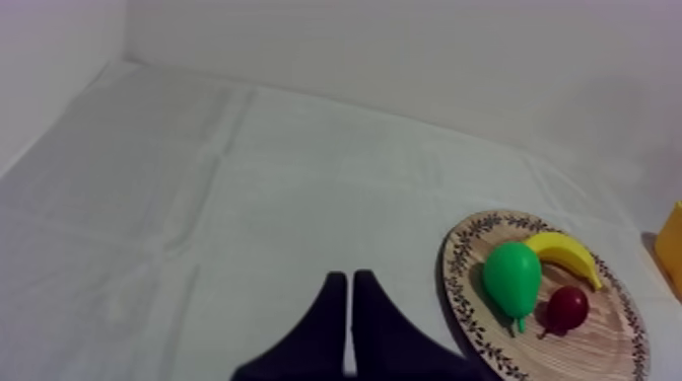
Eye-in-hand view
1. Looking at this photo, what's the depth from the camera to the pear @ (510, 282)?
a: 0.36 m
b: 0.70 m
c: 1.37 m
a
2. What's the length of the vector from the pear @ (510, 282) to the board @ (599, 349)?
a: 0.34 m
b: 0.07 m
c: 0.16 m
c
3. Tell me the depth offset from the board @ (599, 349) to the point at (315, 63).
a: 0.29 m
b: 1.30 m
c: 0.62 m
a
